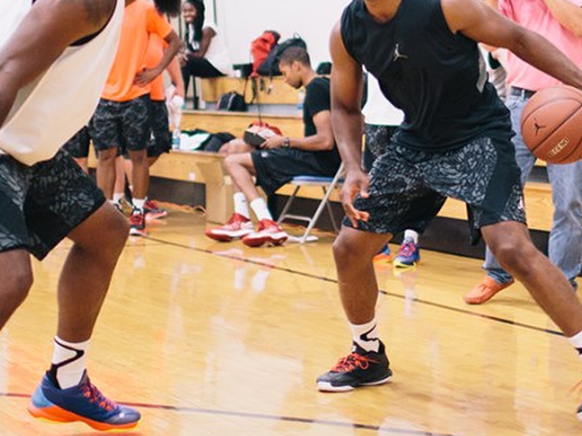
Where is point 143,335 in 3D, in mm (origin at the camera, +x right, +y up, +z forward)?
(-624, -499, 4895)

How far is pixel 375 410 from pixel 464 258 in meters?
3.89

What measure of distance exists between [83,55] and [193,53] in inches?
340

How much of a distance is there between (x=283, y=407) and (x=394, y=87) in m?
1.15

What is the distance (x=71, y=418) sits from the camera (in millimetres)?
3477

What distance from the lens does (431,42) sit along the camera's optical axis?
379 cm

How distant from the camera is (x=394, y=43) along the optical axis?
3823mm

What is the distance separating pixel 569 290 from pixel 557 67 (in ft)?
2.35

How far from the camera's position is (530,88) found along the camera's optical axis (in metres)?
5.56

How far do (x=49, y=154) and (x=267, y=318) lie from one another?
8.08 ft

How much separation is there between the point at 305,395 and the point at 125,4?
164 cm

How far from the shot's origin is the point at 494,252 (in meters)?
3.77

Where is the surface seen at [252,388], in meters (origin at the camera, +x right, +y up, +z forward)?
(-0.13, -0.60, 4.08)

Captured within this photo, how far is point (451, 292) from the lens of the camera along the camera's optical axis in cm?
614

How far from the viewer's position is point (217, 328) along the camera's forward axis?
200 inches

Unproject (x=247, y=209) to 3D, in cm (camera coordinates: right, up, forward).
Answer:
(-30, 6, 806)

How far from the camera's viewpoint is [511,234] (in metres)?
3.75

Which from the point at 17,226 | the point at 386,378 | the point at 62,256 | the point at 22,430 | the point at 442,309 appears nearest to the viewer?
the point at 17,226

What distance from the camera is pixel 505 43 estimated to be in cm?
373

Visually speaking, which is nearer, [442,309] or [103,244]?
[103,244]

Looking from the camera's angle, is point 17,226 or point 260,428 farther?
point 260,428

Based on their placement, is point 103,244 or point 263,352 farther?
point 263,352

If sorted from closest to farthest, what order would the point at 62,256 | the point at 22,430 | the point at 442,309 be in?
the point at 22,430 → the point at 442,309 → the point at 62,256
